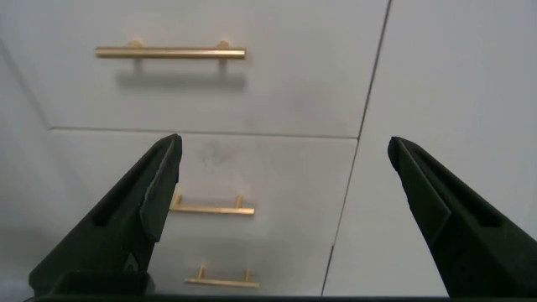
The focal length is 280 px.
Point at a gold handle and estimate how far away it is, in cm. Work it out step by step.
Location: (135, 50)
Edge pixels: (96, 49), (245, 50)
Apparent size = √((245 - 96)² + (50 - 49)²) = 149 px
Physical size ≈ 14.6 cm
Distance = focal length × physical size / apparent size = 280 × 14.6 / 149 = 27.4 cm
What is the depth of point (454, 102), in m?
0.328
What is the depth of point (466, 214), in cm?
8.3
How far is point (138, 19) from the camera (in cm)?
27.2
